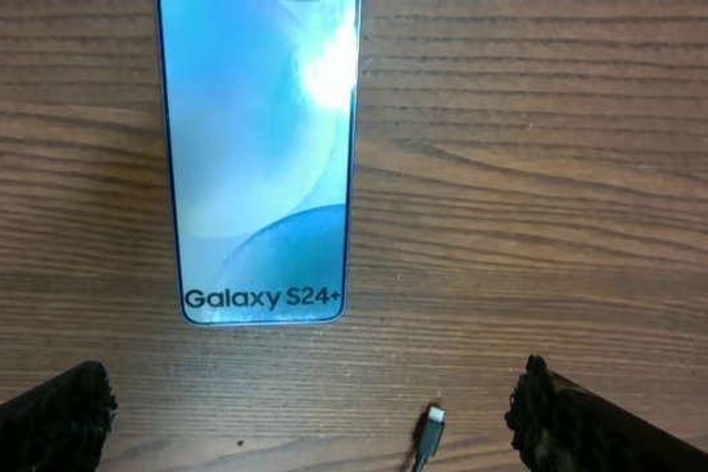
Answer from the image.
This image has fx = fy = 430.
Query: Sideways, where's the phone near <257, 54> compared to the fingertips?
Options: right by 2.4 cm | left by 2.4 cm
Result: left by 2.4 cm
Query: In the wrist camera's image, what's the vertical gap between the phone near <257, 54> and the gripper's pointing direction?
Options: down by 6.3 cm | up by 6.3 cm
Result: up by 6.3 cm
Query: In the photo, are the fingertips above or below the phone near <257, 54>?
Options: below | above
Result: below
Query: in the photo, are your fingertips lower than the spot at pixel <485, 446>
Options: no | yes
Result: no
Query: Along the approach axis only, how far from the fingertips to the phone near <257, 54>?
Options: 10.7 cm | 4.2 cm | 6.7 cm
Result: 10.7 cm
